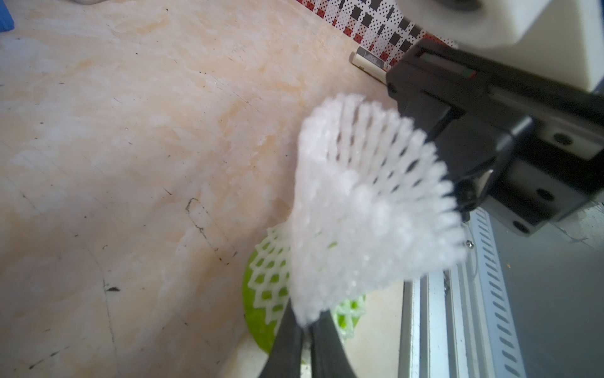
Prompt: how about the point at (x=219, y=222), is it farther than 330 mm from the camera
Answer yes or no.
Response: No.

Prompt: Depth-wise, the point at (x=293, y=340) or the point at (x=58, y=163): which comes first?
Response: The point at (x=293, y=340).

Prompt: Pick the nearer of the point at (x=198, y=12) and the point at (x=264, y=122).
Response: The point at (x=264, y=122).

Prompt: Camera-to-point at (x=260, y=46) range?
Response: 322 mm.

Prompt: what is distance of the point at (x=115, y=117) to the camera
Response: 181 mm.

